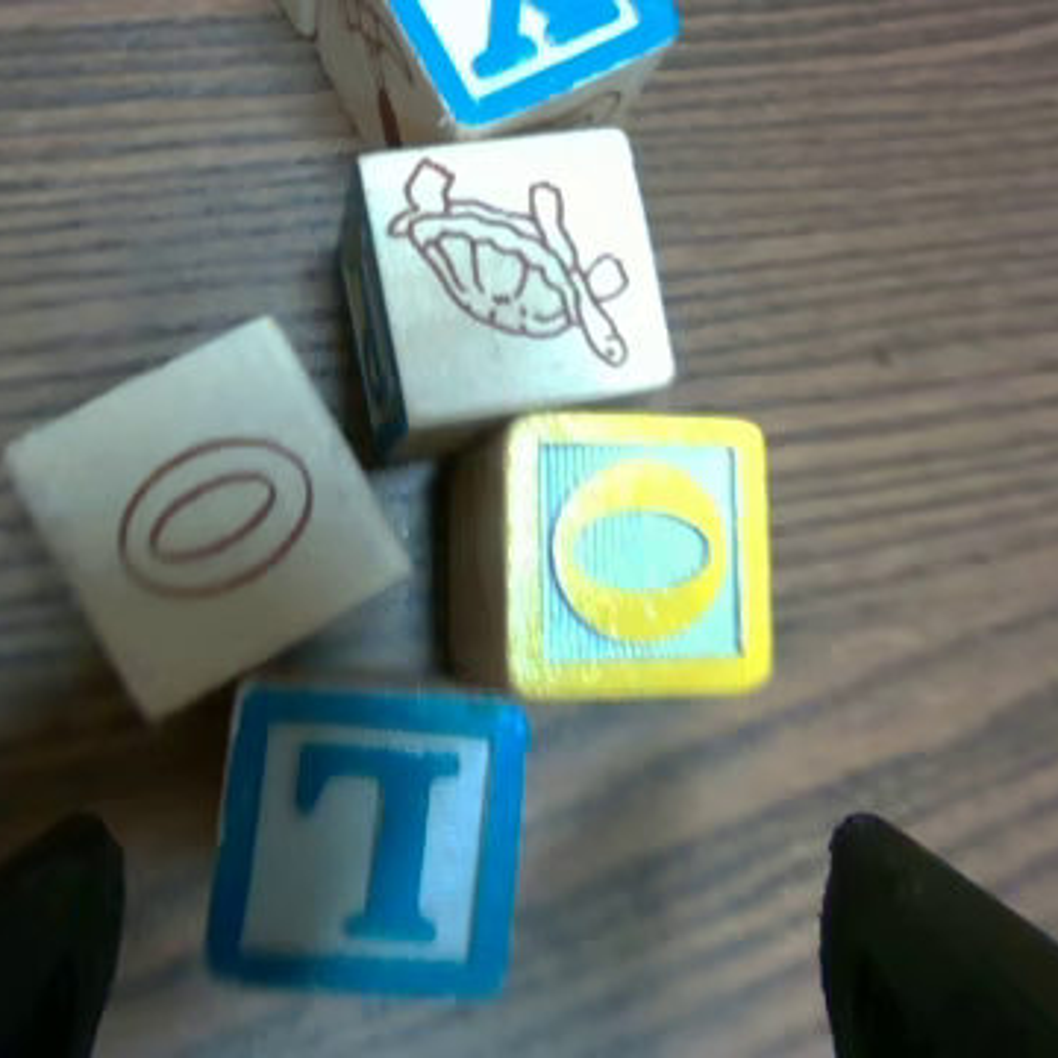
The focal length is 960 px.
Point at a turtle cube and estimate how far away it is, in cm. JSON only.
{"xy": [498, 239], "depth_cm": 10.0}
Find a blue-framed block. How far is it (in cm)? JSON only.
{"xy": [498, 74], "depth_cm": 10.1}
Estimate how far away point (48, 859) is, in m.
0.082
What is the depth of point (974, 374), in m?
0.145
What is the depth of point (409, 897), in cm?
9.4
